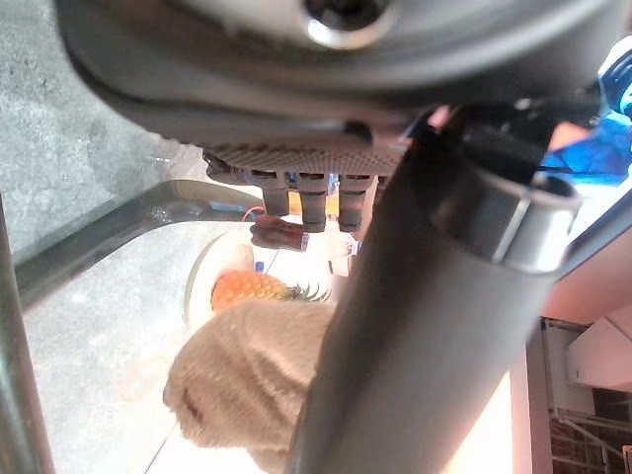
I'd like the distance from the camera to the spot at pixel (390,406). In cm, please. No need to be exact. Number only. 7
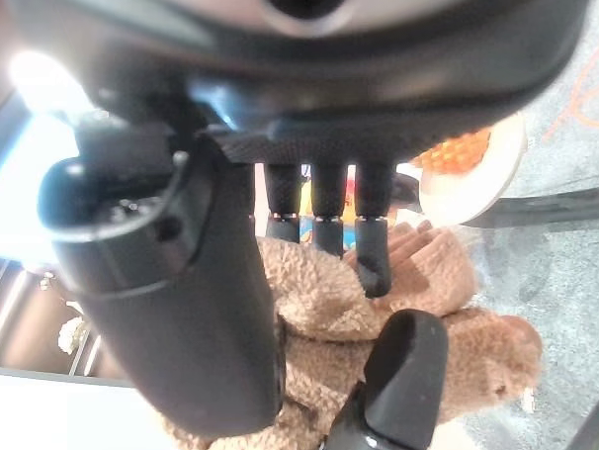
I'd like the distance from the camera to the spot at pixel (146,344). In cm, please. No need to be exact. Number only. 6
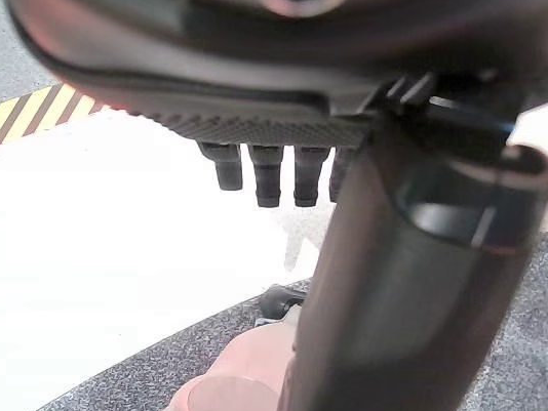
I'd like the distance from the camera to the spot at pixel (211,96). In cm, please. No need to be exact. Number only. 7
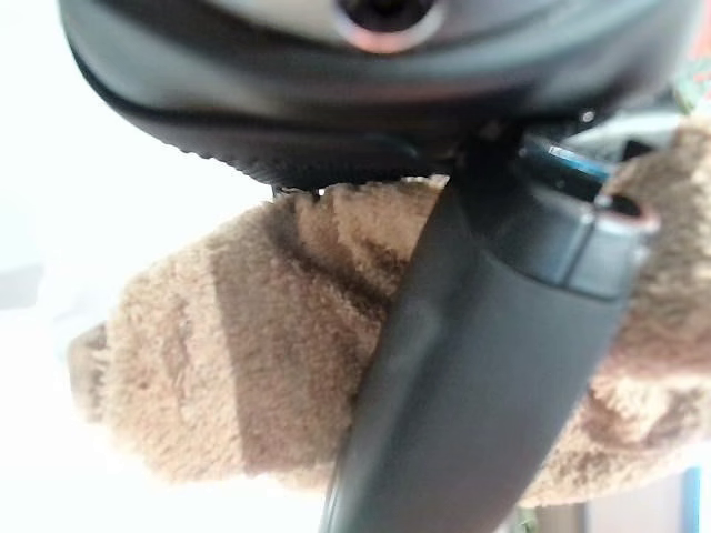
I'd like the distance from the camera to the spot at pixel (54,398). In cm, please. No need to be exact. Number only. 13
